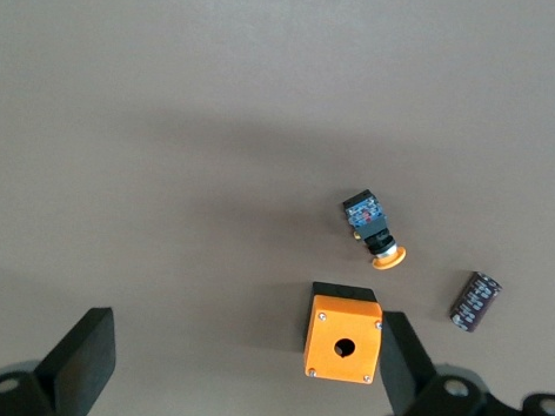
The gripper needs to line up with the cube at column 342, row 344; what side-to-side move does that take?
78 mm right.
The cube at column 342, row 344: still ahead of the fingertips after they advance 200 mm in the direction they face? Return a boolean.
True
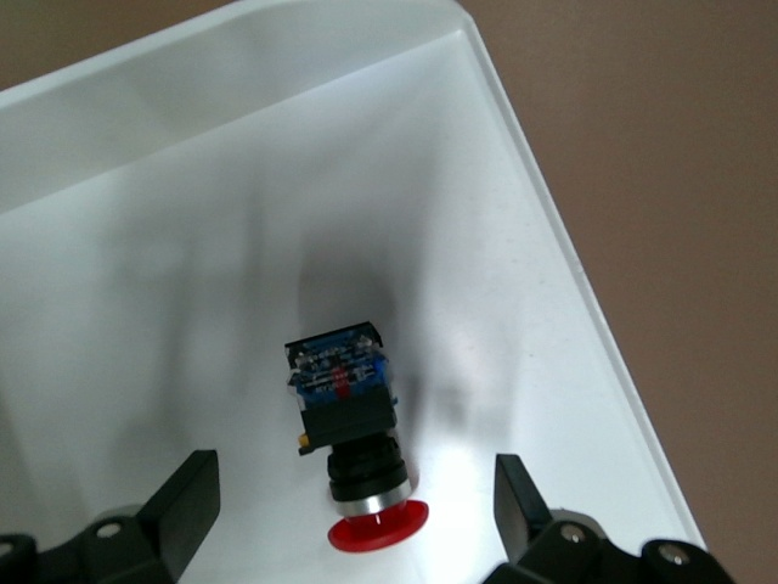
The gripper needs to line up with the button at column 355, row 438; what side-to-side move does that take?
2 mm left.
